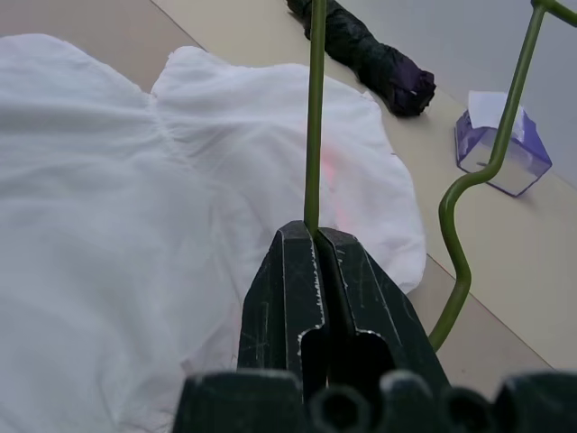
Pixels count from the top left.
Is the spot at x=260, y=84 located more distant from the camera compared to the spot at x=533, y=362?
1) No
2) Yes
2
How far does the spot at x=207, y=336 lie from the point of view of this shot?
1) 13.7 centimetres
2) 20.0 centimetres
2
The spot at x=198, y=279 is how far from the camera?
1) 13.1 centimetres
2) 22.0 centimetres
2
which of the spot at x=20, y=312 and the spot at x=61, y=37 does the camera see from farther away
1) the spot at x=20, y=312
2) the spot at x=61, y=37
2
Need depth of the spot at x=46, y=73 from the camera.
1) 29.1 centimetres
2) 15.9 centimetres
1
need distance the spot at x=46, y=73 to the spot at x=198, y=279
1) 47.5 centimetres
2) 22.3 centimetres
2
